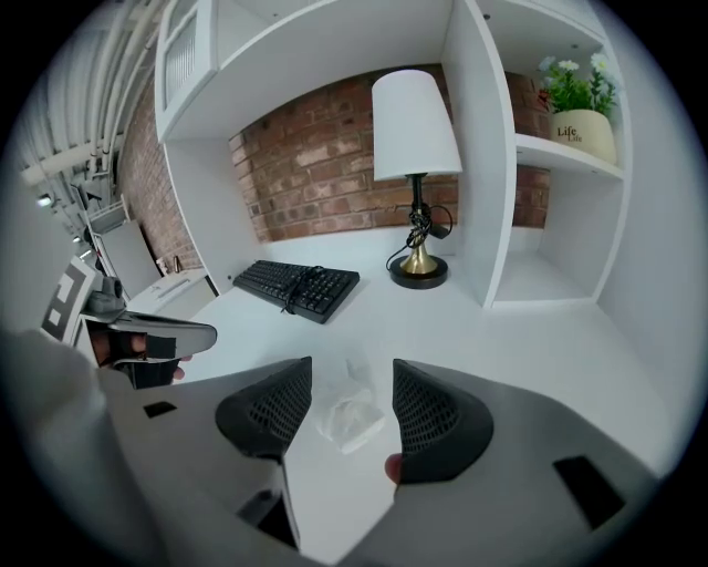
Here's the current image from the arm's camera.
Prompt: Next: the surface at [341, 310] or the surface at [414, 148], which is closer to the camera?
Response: The surface at [414, 148]

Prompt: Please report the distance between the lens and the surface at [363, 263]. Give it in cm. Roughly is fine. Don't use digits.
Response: Forty-seven centimetres

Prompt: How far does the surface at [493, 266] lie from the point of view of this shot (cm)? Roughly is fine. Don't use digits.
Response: Twenty centimetres

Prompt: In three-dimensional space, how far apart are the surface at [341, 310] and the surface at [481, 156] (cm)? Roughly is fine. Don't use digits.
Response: Thirty-six centimetres

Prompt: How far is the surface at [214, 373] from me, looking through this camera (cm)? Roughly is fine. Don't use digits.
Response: Twenty-two centimetres

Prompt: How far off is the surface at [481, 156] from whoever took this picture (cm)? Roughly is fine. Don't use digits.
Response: Nineteen centimetres

